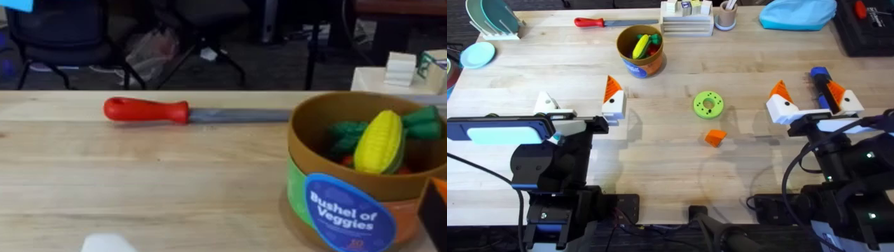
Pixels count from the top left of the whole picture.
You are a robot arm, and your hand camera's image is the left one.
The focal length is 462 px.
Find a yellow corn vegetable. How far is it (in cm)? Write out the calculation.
Location: (380, 139)
Endpoints: (361, 137), (402, 147)
Size in the image = sqrt((402 - 361)^2 + (147 - 137)^2) = 42 px
Actual size: about 3.1 cm
Depth = focal length * actual size / size in the image = 462 * 3.1 / 42 = 34.1 cm
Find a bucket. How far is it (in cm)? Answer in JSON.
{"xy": [358, 212], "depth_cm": 35.6}
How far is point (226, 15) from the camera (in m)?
2.370
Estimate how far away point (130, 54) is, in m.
2.724
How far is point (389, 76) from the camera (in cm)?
55.5
